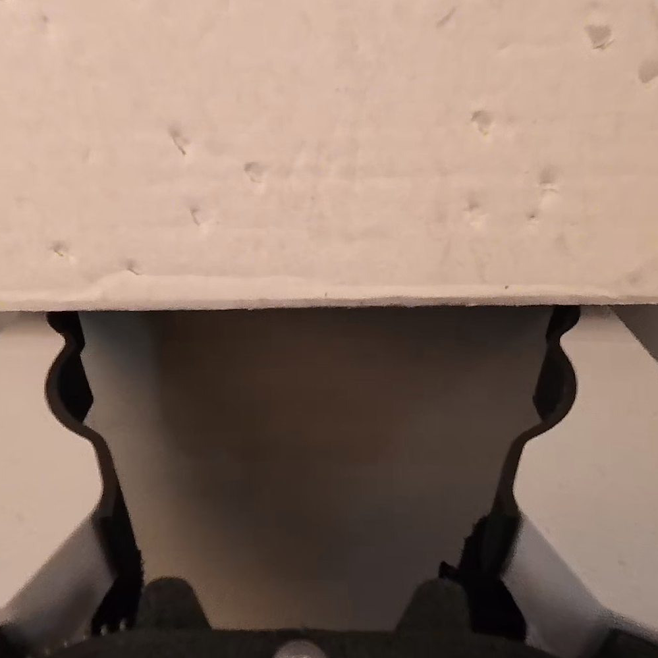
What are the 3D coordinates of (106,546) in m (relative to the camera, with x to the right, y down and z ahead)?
(-0.030, 0.029, 0.072)

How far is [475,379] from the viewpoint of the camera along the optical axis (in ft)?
0.50

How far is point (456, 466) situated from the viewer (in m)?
0.16

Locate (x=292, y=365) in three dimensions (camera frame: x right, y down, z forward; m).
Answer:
(-0.011, 0.010, 0.152)

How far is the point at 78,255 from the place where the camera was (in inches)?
3.57

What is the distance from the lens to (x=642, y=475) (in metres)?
0.08

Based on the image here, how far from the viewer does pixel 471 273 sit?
0.305ft

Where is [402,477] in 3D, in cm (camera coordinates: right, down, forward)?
(2.2, 4.4, 16.2)

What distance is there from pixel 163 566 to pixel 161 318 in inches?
3.18

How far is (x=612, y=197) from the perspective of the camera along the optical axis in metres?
0.09

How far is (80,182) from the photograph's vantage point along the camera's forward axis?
0.09 meters

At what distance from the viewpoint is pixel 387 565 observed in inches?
6.69

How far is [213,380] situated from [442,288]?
0.08 meters

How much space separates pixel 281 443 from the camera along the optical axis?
0.16 metres
